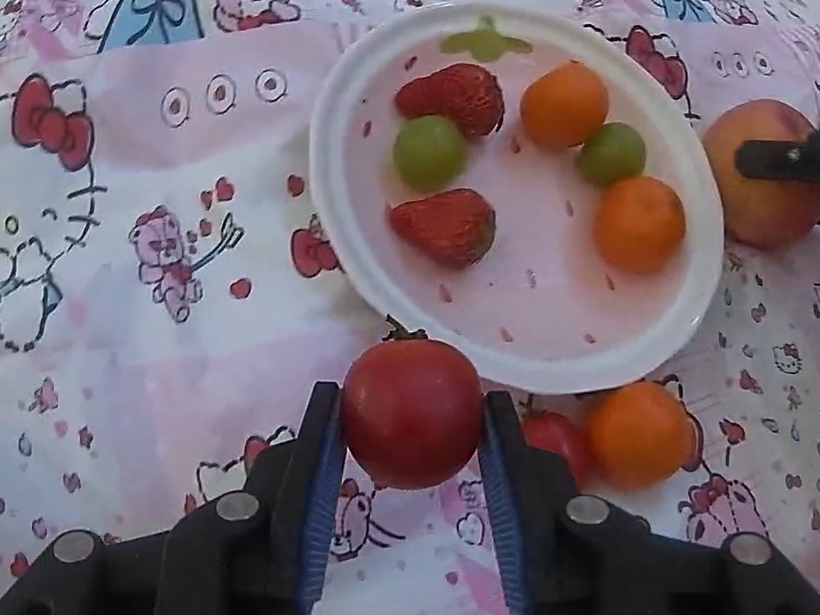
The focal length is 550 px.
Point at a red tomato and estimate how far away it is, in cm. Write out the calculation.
Pixel: (413, 392)
Opposite edges: (411, 336), (411, 488)
Size in the image = 488 − 336 = 152 px
Actual size ≈ 3.2 cm
Depth = focal length × actual size / size in the image = 550 × 3.2 / 152 = 11.6 cm
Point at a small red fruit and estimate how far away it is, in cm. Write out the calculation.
Pixel: (462, 94)
Opposite edges: (408, 81), (504, 109)
Size in the image = √((504 − 408)² + (109 − 81)²) = 100 px
Actual size ≈ 4.6 cm
Depth = focal length × actual size / size in the image = 550 × 4.6 / 100 = 25.3 cm
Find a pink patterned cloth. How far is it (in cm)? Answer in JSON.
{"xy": [66, 286], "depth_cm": 17.8}
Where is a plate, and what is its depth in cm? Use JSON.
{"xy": [542, 315], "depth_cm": 23.3}
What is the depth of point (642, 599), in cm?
5.6
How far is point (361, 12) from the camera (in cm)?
25.6
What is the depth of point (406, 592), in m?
0.174
